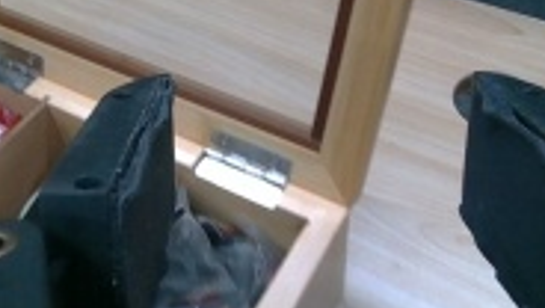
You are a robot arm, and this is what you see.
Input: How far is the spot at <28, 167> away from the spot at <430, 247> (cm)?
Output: 19.7cm.
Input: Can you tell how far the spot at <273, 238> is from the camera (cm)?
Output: 27.0cm.
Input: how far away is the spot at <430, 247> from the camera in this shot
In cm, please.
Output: 32.6cm.
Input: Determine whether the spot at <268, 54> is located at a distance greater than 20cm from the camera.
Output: Yes.
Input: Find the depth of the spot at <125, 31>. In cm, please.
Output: 29.3cm.
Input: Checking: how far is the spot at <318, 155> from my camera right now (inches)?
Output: 10.0in.
